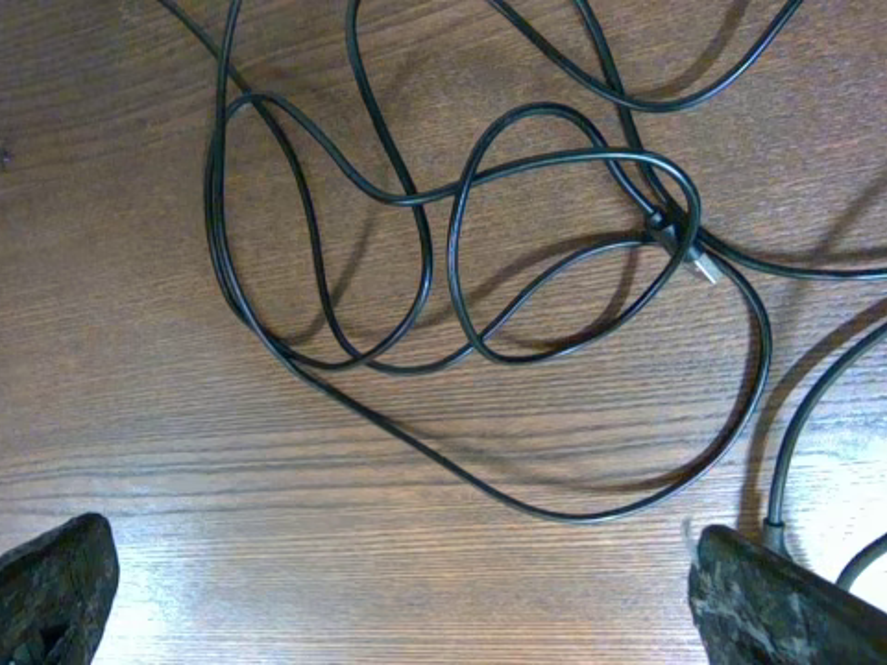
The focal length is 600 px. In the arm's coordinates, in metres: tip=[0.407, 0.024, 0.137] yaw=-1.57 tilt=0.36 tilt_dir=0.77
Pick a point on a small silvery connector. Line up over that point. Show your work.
Small silvery connector: pixel (708, 268)
Going straight down, the gripper lands at: (504, 359)
Error right in the picture ≈ 0.069 m
Error up in the picture ≈ 0.037 m
Picture right, in the arm's axes = (cos(yaw), sin(yaw)) = (cos(-1.57), sin(-1.57)) = (0.001, -1.000)
Picture up, in the arm's axes = (-sin(yaw), cos(yaw)) = (1.000, 0.001)
Move = error right × picture right + error up × picture up = 0.069 × (0.001, -1.000) + 0.037 × (1.000, 0.001) = (0.037, -0.069) m
New position = tip + move = (0.407, 0.024) + (0.037, -0.069) = (0.444, -0.045) m
Distance to move = √(0.037² + (-0.069)²) = 0.078 m
Already lined up (within 0.02 m)? 0.078 ≥ 0.02, so no
